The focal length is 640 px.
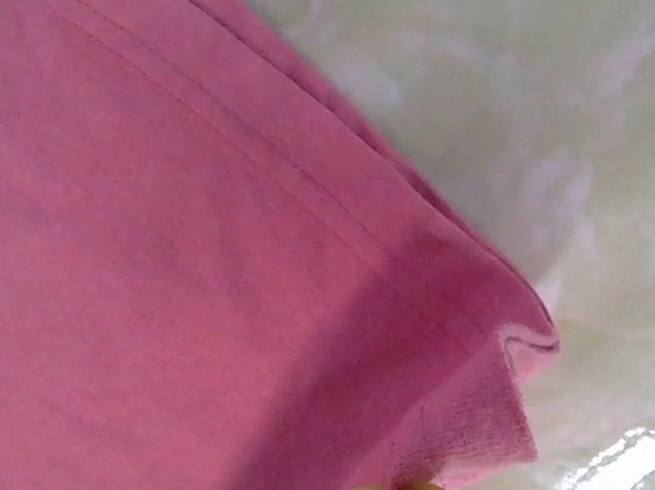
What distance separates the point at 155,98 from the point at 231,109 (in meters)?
0.020

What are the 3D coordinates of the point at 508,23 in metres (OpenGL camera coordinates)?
(0.038, 0.047, -0.134)

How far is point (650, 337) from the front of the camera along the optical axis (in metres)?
0.134

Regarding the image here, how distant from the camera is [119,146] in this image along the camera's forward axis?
6.50 inches

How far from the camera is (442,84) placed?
0.140 m

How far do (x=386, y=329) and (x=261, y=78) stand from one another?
65 mm

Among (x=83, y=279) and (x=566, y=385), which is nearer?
(x=566, y=385)

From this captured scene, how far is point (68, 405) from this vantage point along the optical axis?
18.1 centimetres

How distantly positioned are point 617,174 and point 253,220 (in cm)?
8.4

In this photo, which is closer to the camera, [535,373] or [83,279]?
[535,373]

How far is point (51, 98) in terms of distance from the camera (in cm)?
16.9

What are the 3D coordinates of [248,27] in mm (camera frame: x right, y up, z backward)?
(-18, 50, -151)

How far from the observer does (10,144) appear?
0.175 m

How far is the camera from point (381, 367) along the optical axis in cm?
15.2

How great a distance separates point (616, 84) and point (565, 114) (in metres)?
0.012

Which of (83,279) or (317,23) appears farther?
(83,279)

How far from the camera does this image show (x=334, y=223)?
0.496 ft

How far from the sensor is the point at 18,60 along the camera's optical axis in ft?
0.558

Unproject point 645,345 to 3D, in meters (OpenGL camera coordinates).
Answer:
(0.070, -0.022, -0.134)

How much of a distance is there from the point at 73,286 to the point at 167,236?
0.104 feet

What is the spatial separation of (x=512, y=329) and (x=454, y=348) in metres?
0.014
